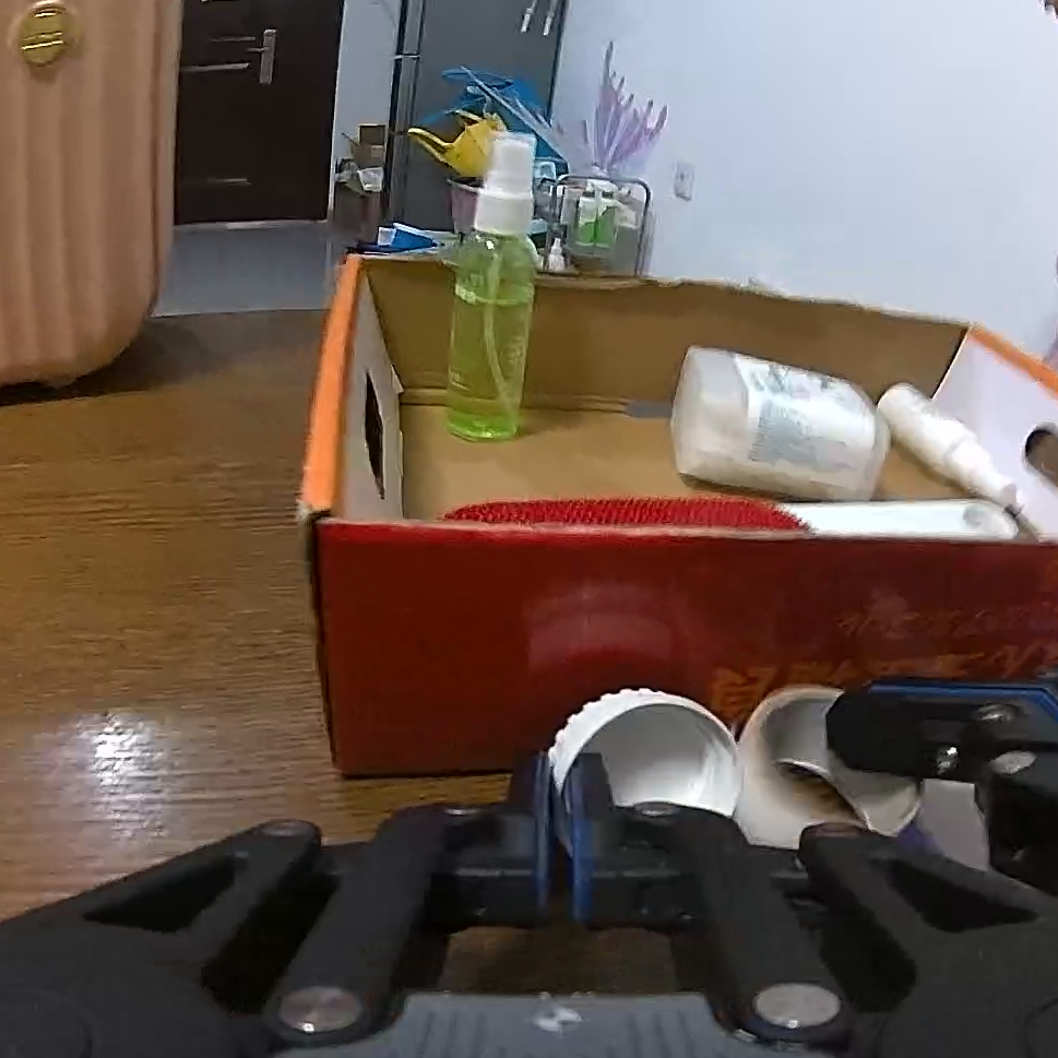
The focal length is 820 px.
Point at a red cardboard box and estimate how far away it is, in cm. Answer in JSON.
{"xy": [459, 641], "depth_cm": 16.5}
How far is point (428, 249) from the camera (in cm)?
260.5
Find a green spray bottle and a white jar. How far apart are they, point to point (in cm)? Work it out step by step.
Green spray bottle: pixel (496, 257), depth ≈ 30.2 cm
White jar: pixel (757, 424), depth ≈ 31.0 cm
Offset across the image ≈ 12.1 cm
Depth offset = 31.0 - 30.2 = 0.8 cm
Straight-line distance = sqrt(offset across the image^2 + depth offset^2) = sqrt(12.1^2 + 0.8^2) = 12.1 cm
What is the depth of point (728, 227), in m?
1.554
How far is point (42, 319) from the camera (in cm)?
31.3
